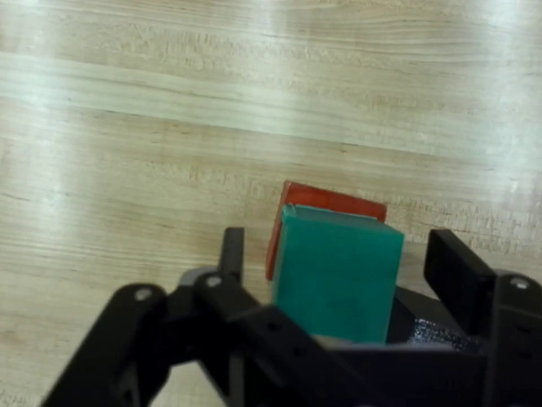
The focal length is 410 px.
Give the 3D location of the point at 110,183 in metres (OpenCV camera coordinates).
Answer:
(-0.099, -0.012, 0.254)

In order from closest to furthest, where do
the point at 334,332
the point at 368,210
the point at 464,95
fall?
the point at 334,332, the point at 368,210, the point at 464,95

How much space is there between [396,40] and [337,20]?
3.6cm

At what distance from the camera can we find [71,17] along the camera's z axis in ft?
0.809

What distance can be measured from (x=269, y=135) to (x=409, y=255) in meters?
0.112

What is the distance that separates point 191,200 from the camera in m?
0.254

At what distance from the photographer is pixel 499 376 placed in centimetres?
7.7

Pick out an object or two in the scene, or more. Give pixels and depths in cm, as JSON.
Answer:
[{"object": "green block", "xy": [338, 273], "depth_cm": 16.5}, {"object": "orange block", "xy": [332, 199], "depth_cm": 20.2}]

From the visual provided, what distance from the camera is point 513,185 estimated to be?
24.9cm

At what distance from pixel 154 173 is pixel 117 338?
0.564 feet

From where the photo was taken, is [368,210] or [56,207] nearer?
[368,210]

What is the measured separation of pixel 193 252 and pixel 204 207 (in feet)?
0.096

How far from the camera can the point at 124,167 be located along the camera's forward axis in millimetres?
253

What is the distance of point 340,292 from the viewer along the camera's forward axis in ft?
0.539

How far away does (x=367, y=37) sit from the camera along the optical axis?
0.804ft

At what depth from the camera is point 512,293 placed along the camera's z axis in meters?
0.116

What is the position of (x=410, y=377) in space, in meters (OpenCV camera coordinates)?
(0.029, 0.036, 0.086)
